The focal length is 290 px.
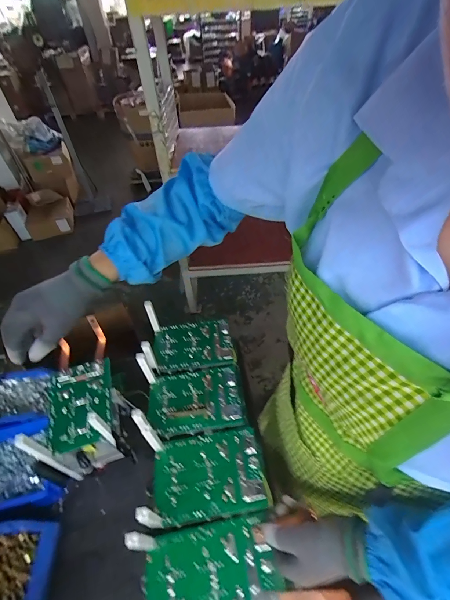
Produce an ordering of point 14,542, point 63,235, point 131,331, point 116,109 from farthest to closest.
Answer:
point 63,235 > point 116,109 > point 131,331 > point 14,542

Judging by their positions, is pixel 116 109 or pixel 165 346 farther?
pixel 116 109

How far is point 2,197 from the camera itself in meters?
2.280

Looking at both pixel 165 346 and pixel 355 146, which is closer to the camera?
pixel 355 146

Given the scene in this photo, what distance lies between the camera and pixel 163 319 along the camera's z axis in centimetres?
160.0

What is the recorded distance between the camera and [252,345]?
5.301ft

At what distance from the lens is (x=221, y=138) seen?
1.298m

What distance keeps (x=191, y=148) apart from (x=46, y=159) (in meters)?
1.782

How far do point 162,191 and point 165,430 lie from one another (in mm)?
382

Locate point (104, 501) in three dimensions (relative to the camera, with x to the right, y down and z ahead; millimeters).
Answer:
(-221, 369, 529)

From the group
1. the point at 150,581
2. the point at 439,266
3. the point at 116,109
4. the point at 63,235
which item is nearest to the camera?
the point at 439,266

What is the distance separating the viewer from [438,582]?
285 mm

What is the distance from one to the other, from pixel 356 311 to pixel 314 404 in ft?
0.764

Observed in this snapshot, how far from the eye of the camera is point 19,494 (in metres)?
0.520

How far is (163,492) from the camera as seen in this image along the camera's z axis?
431 mm

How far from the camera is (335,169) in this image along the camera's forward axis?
232mm

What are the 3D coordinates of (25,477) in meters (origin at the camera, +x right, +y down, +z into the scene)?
(-0.376, 0.335, 0.545)

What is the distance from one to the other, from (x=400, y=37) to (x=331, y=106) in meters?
0.052

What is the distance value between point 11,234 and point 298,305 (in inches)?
109.01

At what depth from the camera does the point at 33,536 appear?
480mm

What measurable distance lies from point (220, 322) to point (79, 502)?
1.403 feet

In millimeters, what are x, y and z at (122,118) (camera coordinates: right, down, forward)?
(-786, -1395, 2214)

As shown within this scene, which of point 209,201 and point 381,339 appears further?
point 209,201
